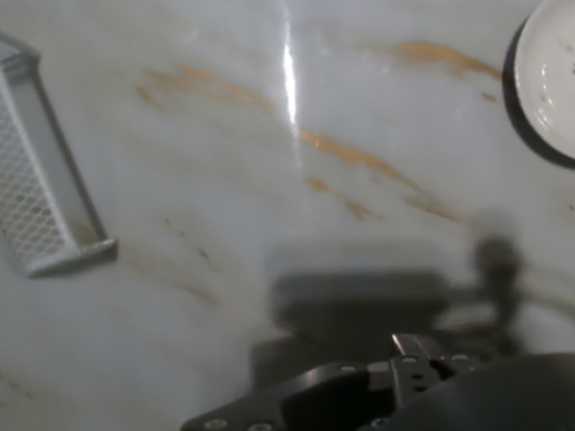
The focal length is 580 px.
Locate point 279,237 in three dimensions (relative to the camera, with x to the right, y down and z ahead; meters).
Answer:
(-0.005, 0.013, 0.334)

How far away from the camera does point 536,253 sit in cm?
33.3

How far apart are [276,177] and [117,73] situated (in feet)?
0.341

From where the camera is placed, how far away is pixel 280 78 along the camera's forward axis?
1.070 ft

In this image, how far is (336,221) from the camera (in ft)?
1.092

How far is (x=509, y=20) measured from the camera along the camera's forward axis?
32.2cm

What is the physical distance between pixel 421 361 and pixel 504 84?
0.790ft

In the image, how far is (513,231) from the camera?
0.332 metres

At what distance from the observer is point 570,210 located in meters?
0.331

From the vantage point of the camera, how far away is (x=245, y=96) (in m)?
0.327

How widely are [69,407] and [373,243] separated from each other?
0.650 feet

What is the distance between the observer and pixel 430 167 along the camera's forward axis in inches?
12.98

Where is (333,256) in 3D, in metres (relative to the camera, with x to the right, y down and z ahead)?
(0.026, 0.024, 0.335)

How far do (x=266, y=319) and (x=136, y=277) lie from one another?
3.03 inches

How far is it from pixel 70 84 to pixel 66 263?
0.324ft

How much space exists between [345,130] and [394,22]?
65 mm

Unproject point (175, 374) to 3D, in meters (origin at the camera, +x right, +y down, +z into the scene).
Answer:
(-0.064, 0.092, 0.341)

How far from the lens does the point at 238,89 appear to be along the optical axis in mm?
327
